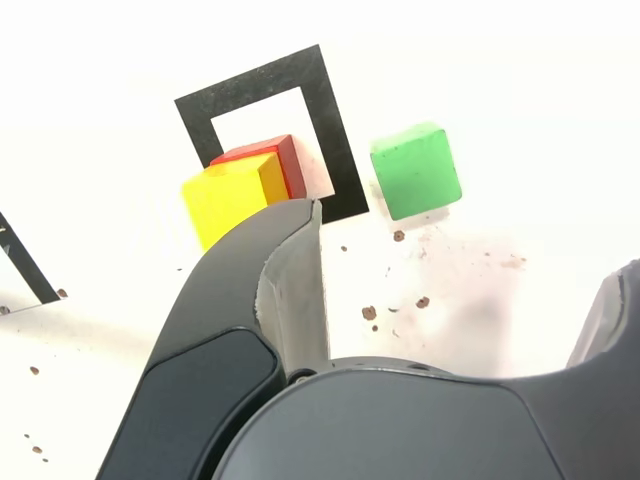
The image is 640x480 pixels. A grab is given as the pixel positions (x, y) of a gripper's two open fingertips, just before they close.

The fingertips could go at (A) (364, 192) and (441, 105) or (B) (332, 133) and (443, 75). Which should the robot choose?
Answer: A

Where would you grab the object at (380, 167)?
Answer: [[362, 181], [464, 146]]

